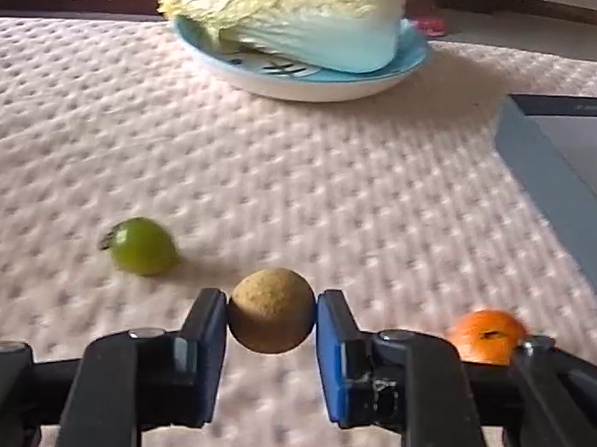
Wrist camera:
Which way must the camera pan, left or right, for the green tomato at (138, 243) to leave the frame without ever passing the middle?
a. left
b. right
b. right
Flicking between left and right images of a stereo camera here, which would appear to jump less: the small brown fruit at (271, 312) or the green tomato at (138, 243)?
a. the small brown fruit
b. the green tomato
b. the green tomato
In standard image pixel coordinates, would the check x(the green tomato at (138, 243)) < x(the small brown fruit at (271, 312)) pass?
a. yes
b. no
a. yes
